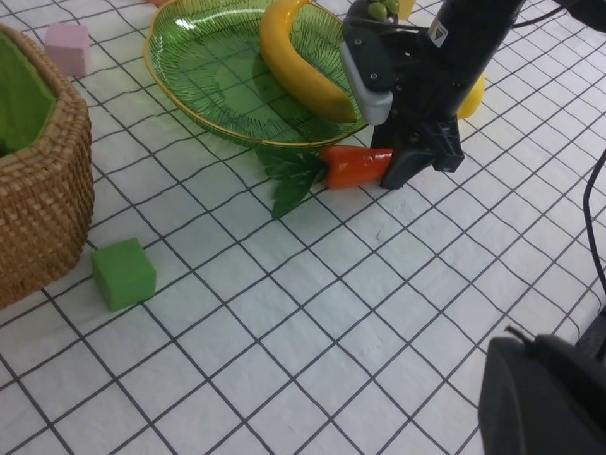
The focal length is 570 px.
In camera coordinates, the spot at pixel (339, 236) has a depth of 54.0 cm.
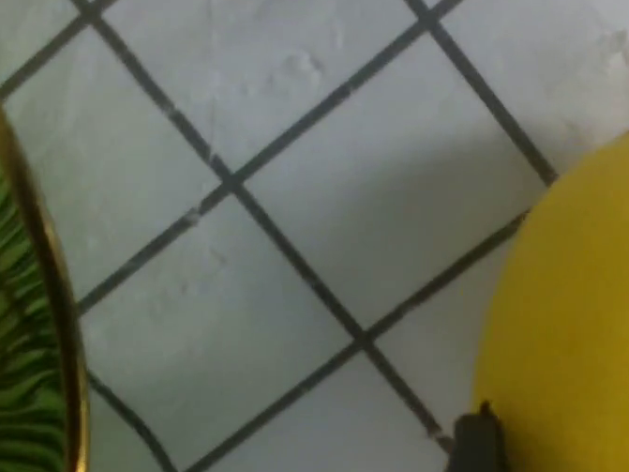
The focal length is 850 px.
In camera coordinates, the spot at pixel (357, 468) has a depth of 18.0 cm.
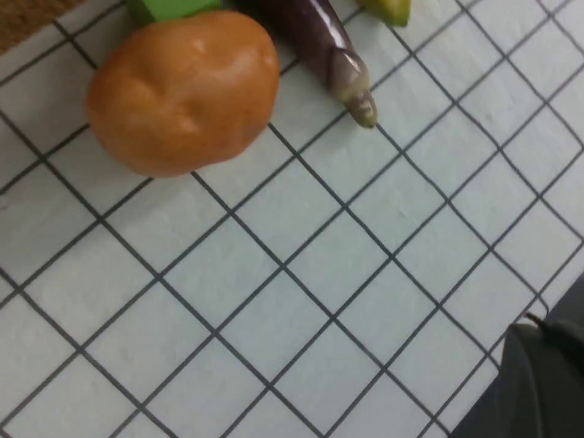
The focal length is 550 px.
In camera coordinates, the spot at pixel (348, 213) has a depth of 31.9 cm.
